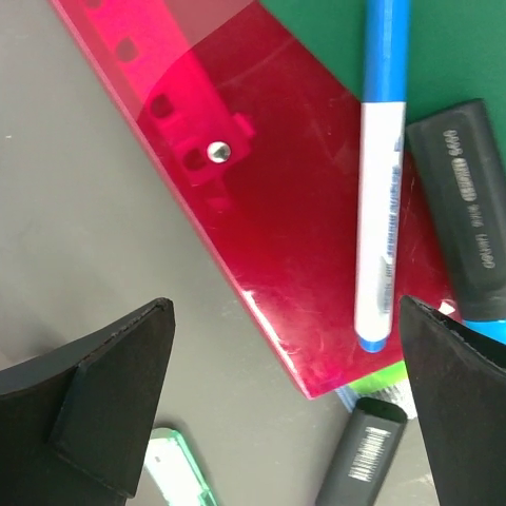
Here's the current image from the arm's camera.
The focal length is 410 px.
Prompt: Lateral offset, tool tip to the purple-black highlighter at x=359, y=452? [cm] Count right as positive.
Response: 3.5

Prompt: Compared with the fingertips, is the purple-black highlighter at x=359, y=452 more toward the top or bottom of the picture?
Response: Bottom

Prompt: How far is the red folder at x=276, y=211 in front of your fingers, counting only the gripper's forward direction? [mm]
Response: 36

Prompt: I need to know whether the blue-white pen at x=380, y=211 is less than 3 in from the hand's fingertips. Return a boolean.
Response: True

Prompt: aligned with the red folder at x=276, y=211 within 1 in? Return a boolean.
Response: True

